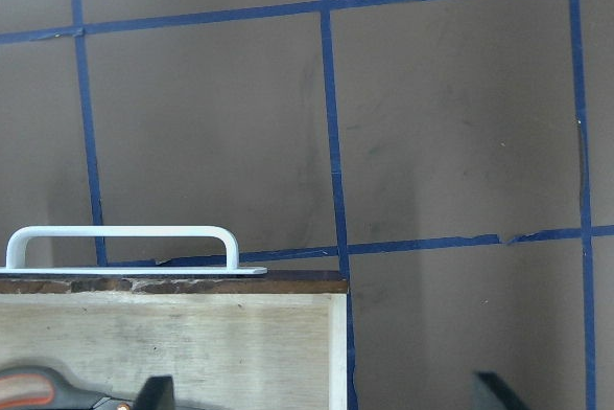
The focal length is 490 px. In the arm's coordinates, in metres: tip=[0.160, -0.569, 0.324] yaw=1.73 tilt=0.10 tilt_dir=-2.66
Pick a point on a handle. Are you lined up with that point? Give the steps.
Handle: at (23, 388)
Spot straight below the gripper: (311, 296)
Error right in the picture ≈ -0.228 m
Error up in the picture ≈ -0.082 m
Picture right, in the arm's axes = (cos(yaw), sin(yaw)) = (cos(1.73), sin(1.73)) = (-0.159, 0.987)
Picture up, in the arm's axes = (-sin(yaw), cos(yaw)) = (-0.987, -0.159)
Move = error right · picture right + error up · picture up = -0.228 · (-0.159, 0.987) + (-0.082) · (-0.987, -0.159) = (0.117, -0.212) m
New position = tip + move = (0.160, -0.569) + (0.117, -0.212) = (0.277, -0.781) m
Distance to move = √(0.117² + (-0.212)²) = 0.242 m
Lined up (within 0.02 m)? 0.242 ≥ 0.02, so no
